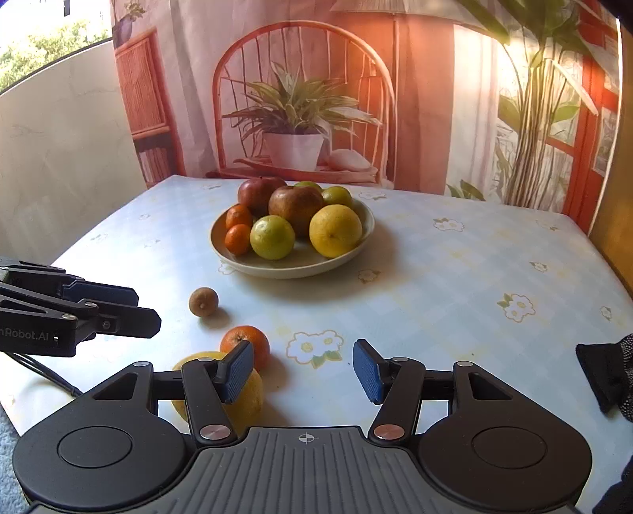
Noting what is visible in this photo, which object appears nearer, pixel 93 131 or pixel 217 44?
pixel 217 44

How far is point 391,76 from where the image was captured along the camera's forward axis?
17.36 inches

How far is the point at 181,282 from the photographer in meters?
0.314

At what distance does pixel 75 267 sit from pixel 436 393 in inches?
19.01

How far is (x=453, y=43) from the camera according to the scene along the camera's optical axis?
1.161 ft

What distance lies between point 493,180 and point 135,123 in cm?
93.6

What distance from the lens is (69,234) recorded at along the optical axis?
2.808ft

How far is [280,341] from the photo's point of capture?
244mm

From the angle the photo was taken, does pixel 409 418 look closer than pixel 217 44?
Yes

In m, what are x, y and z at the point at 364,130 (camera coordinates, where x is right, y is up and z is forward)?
(0.123, 0.289, 0.529)

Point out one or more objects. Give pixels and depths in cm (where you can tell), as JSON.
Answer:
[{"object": "cream bowl", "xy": [358, 247], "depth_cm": 29.8}, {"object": "small brown fruit", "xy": [203, 301], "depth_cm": 26.1}, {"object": "dark glove", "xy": [605, 372]}, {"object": "yellow lemon", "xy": [245, 395]}]

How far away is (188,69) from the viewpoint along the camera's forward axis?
21.25 inches

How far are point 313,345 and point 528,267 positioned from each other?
285mm

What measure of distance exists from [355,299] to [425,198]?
264 millimetres

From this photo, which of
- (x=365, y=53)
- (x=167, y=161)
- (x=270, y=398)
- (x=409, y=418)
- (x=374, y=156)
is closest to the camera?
(x=409, y=418)

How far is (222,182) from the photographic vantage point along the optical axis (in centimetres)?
56.7

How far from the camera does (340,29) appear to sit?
0.405 metres

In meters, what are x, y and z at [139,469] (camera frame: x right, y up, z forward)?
(-0.031, -0.037, 0.041)
